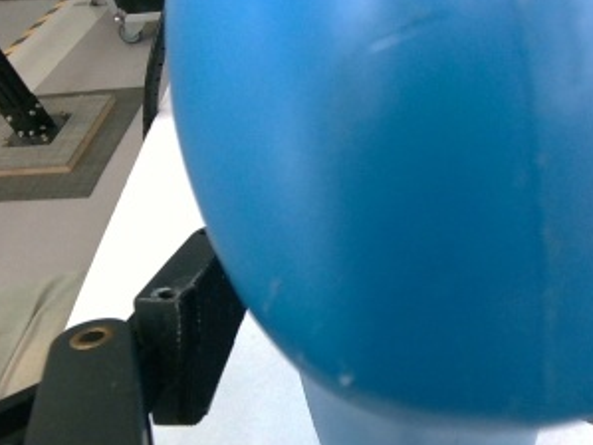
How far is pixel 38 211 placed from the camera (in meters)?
1.31

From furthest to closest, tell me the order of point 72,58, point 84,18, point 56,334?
point 84,18 > point 72,58 > point 56,334

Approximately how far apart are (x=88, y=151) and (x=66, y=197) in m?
0.21

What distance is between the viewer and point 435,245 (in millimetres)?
43

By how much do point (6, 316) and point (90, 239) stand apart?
0.89 m

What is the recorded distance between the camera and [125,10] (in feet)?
6.42

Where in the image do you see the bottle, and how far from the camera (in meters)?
(469, 185), 0.041 meters

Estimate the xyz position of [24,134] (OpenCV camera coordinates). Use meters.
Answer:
(-0.907, -0.297, 1.528)

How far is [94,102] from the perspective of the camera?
1.65 m

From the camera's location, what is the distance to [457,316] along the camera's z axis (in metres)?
0.04

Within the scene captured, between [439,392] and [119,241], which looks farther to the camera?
[119,241]

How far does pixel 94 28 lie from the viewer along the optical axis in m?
2.20

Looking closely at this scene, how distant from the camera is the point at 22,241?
48.73 inches

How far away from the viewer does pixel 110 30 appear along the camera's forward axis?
2.15 meters

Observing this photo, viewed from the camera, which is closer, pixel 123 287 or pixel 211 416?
pixel 211 416

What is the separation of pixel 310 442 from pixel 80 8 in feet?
9.20

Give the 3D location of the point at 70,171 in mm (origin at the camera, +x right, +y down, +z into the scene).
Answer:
(-705, -159, 1416)

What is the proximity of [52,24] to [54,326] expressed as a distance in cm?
244.5
